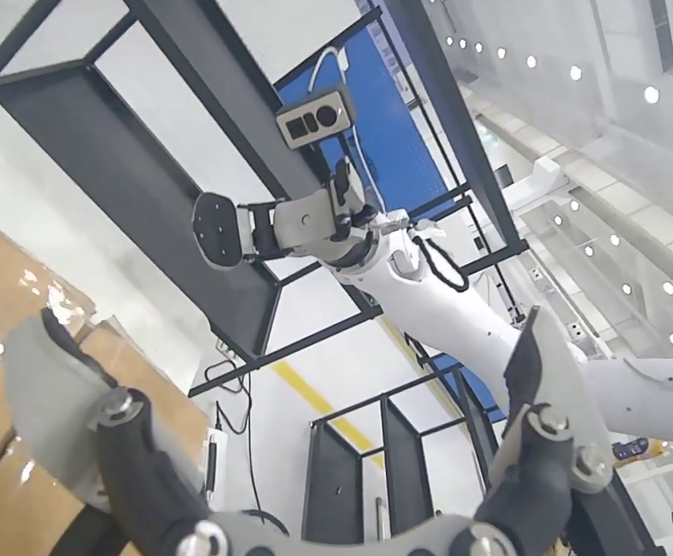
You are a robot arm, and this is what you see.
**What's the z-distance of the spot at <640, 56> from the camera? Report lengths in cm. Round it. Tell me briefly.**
378 cm.

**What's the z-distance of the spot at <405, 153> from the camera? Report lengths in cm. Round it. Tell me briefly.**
277 cm.

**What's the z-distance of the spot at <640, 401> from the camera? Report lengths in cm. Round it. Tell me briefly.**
38 cm.

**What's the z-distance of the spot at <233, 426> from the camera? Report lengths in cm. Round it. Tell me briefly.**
138 cm.

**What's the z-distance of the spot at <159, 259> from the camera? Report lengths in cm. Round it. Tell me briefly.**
85 cm.

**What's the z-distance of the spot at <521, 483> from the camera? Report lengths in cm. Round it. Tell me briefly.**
7 cm.

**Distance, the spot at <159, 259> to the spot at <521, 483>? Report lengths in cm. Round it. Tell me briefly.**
Around 89 cm, point to point.

